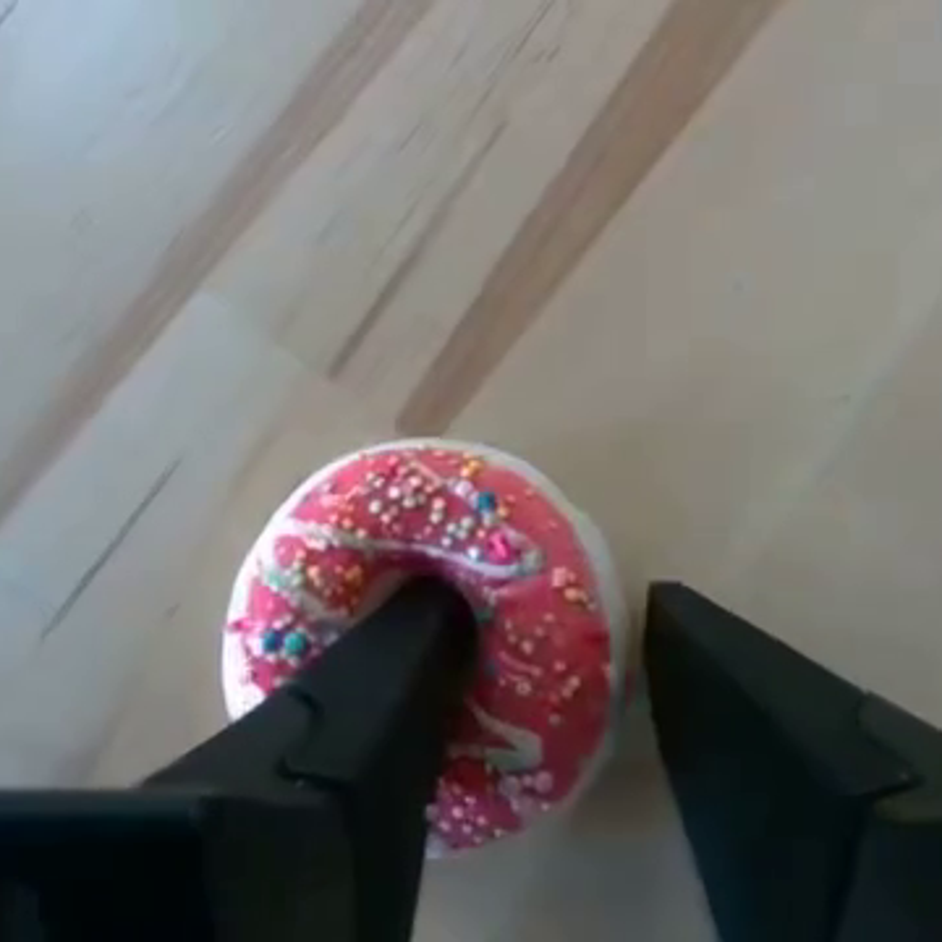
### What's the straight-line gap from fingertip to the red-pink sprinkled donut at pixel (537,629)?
1.2 cm

